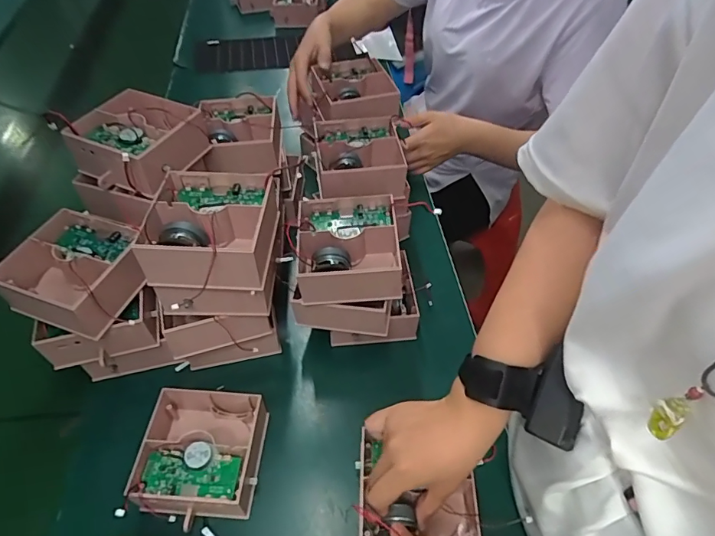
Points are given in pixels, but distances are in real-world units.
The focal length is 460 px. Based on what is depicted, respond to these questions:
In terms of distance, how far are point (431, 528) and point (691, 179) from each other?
13.92 inches

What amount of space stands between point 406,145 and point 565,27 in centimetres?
27.3

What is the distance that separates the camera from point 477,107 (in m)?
0.771

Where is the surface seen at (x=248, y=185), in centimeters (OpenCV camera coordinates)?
(-10.3, -7.8, 44.1)

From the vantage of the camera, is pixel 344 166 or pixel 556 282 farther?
pixel 344 166

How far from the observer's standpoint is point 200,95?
0.921 meters

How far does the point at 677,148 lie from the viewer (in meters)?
0.220

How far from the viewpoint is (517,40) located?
0.680 meters

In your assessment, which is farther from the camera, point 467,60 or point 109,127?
point 467,60

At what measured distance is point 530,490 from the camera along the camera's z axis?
37.5cm

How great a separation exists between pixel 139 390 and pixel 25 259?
0.176 m

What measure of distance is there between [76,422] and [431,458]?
38.1 centimetres

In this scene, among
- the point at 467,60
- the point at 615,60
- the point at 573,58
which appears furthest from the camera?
the point at 467,60

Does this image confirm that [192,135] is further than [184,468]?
Yes

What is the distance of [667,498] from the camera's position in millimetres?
271

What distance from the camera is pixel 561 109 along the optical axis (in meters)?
0.319

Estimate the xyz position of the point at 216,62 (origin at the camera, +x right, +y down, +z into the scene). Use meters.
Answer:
(-0.323, -0.470, 1.063)

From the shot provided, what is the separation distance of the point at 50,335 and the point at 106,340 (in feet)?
0.162

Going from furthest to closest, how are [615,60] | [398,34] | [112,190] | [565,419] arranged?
[398,34] > [112,190] > [565,419] > [615,60]

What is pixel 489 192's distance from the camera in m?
0.941

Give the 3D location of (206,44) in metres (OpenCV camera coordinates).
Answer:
(-0.326, -0.482, 1.003)

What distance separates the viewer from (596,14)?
62.4 cm

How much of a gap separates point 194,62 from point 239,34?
12.3 cm
